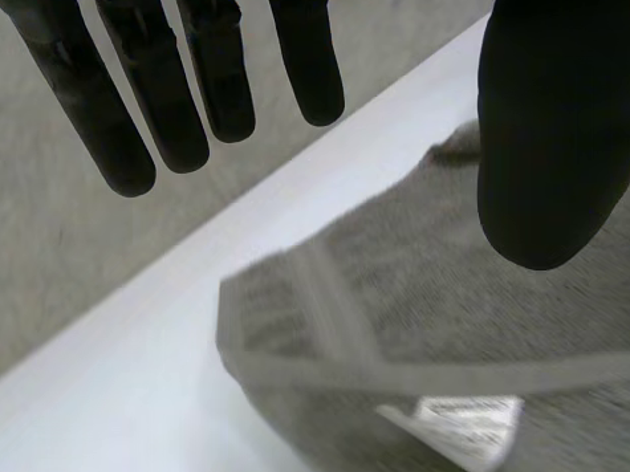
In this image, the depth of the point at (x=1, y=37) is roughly 58 centimeters.
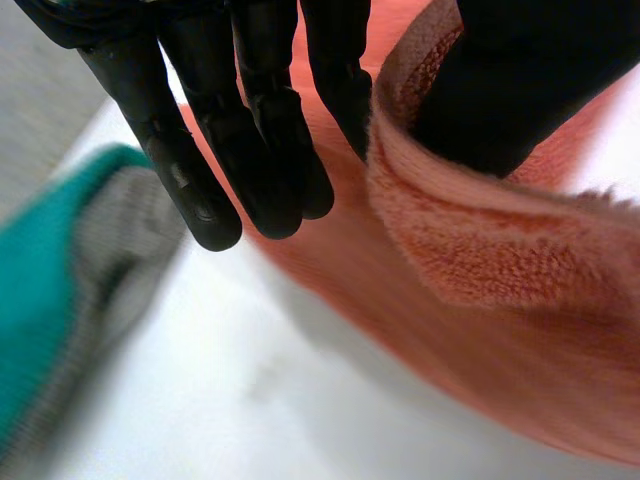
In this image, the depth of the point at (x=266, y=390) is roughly 18 centimeters.
